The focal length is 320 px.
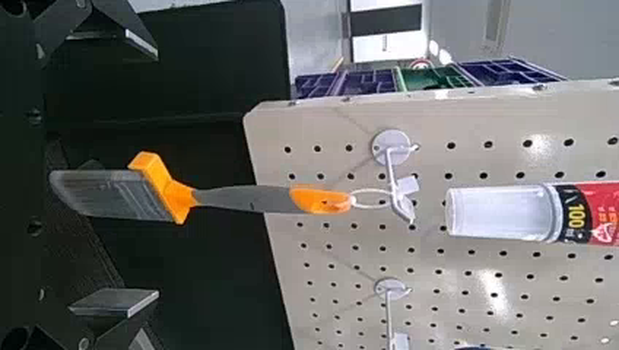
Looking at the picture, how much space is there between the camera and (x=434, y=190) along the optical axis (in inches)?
11.41

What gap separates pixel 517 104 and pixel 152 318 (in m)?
0.583

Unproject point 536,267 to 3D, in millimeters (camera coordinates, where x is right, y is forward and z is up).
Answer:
(221, 308, -88)

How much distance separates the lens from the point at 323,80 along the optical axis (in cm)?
60.2

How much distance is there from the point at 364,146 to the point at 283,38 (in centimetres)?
12.6

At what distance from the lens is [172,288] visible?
18.42 inches

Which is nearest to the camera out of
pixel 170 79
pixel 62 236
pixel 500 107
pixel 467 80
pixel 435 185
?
pixel 500 107

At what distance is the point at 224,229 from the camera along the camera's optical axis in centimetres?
39.0

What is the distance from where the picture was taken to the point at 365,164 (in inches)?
11.45

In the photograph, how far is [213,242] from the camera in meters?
0.404

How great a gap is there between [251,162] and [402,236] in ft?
0.568

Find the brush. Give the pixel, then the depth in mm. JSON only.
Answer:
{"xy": [219, 197], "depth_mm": 237}

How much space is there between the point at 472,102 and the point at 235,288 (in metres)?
0.369

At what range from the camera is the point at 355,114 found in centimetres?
27.1

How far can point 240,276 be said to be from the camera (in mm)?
426

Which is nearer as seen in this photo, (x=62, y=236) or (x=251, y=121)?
(x=251, y=121)

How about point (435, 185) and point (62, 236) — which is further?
point (62, 236)

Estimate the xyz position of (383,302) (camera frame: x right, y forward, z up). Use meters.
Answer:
(0.085, 0.373, -0.147)
